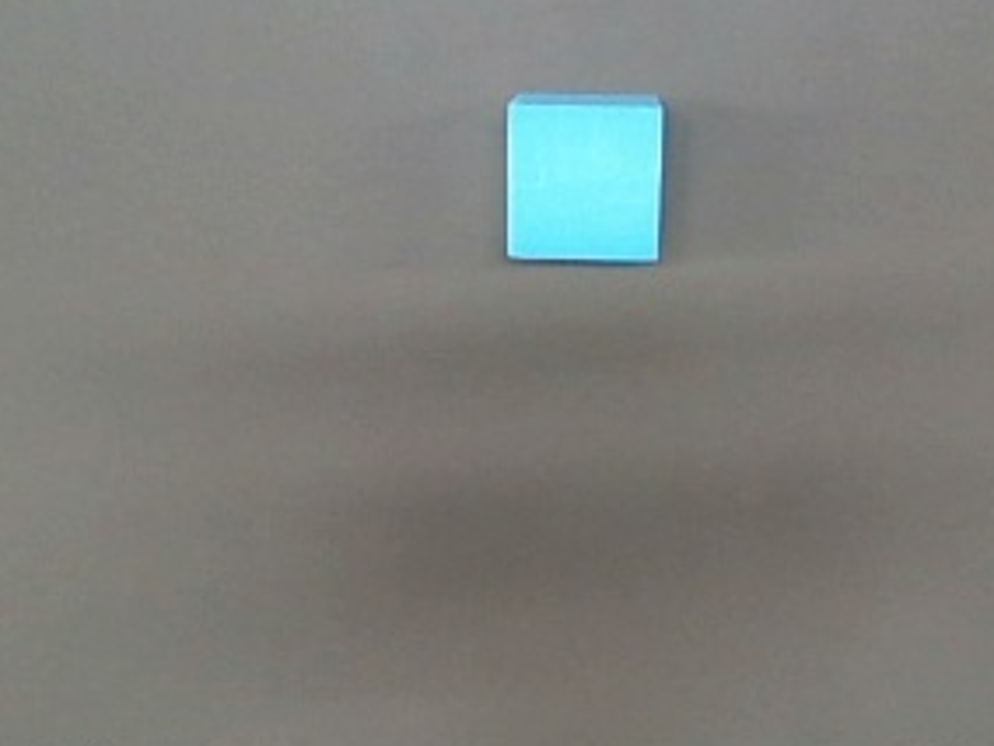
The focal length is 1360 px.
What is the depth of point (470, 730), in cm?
64.2
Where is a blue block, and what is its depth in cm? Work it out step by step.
Position in the image: (579, 152)
Opposite edges: (586, 96), (586, 260)
Span in the image = 260 - 96 = 164 px
Physical span ≈ 6.4 cm
Depth = focal length · physical span / span in the image = 1360 · 6.4 / 164 = 53.1 cm
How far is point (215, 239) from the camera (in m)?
0.595
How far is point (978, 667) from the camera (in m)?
0.633
